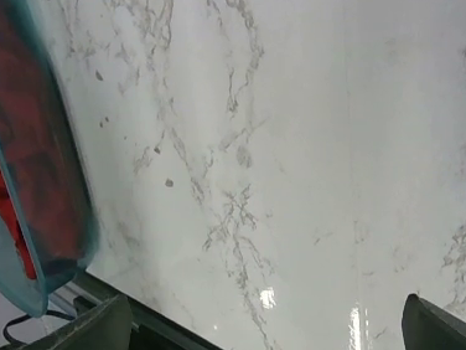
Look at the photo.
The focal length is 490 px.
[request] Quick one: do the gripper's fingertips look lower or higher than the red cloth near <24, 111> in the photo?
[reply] Lower
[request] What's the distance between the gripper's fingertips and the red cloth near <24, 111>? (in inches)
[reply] About 14.2 in
